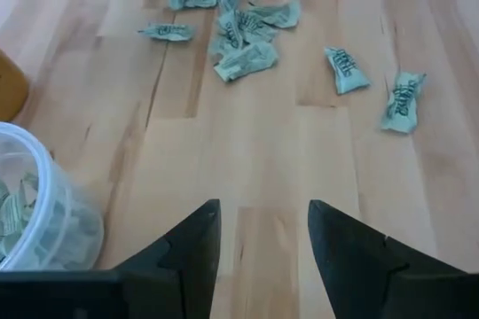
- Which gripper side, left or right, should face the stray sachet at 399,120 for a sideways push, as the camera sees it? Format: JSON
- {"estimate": "right"}
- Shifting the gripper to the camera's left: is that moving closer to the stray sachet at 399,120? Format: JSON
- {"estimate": "no"}
